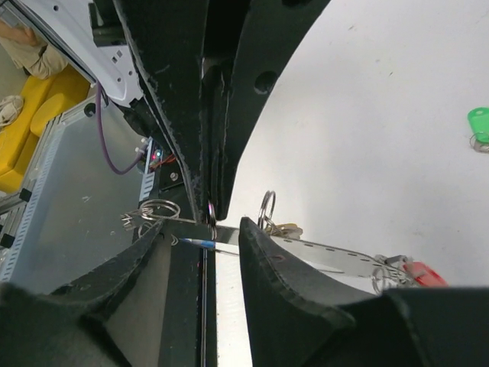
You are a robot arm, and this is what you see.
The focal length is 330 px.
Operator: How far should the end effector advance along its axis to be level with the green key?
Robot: Around 190 millimeters.
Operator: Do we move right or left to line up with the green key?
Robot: Right.
